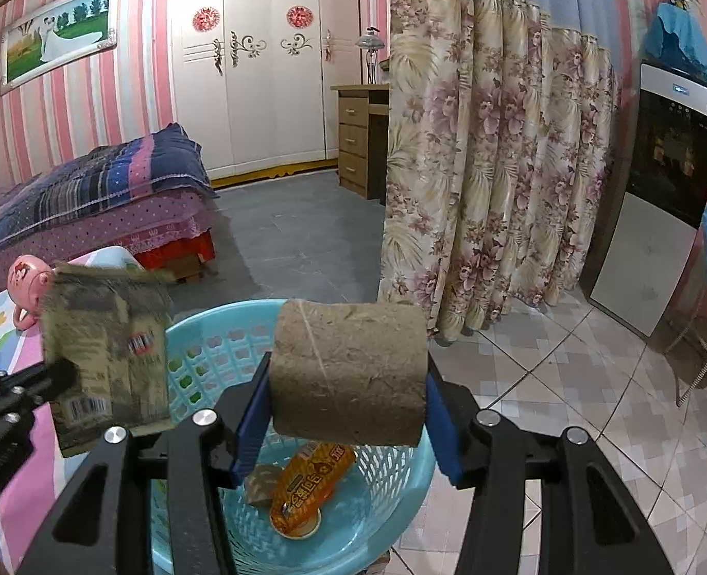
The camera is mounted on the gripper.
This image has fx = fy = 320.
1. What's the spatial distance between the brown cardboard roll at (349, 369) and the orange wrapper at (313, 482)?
around 31.0 cm
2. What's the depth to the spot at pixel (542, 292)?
around 95.0 cm
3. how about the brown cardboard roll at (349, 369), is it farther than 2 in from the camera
yes
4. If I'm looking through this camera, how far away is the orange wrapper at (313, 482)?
around 32.9 cm
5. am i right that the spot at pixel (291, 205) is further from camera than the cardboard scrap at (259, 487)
yes
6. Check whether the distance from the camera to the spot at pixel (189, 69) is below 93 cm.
no
